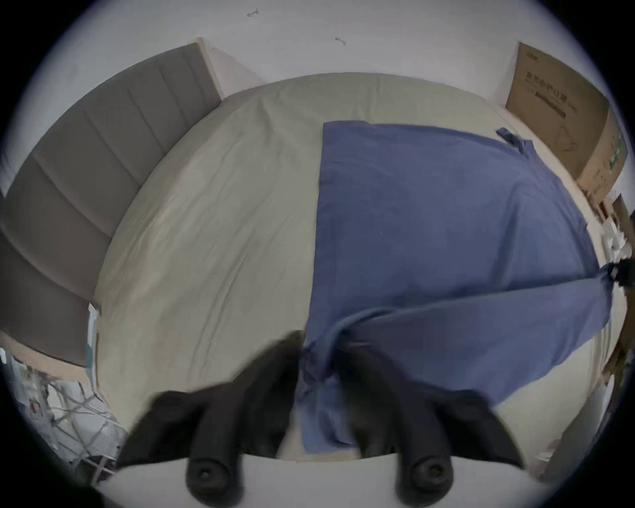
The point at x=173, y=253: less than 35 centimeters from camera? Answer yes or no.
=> Yes.
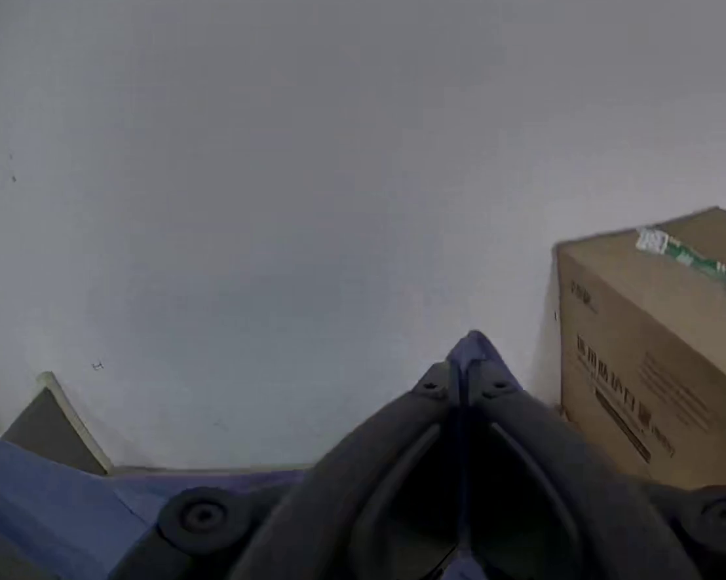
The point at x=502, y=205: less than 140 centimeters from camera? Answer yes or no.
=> Yes.
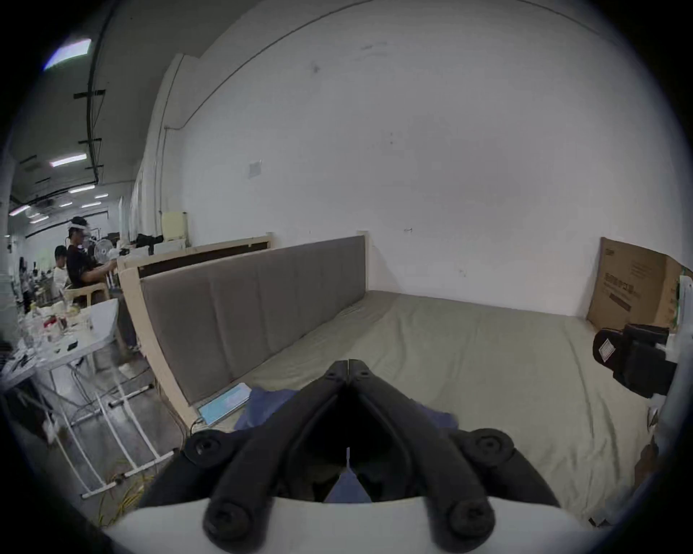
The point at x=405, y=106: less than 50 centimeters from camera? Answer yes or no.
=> No.
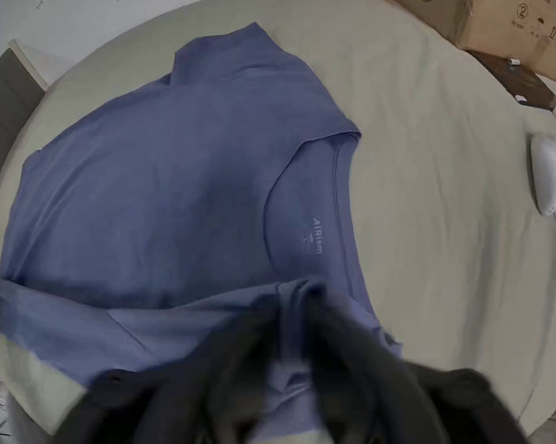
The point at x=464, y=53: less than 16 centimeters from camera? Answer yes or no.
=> No.
